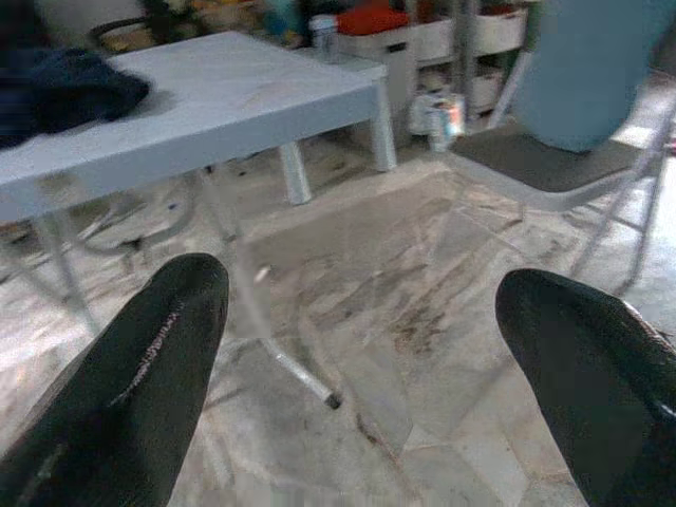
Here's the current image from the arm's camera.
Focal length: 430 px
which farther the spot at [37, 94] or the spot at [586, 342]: spot at [37, 94]
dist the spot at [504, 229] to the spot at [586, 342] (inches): 58.2
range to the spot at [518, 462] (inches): 33.4
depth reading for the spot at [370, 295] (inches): 49.7
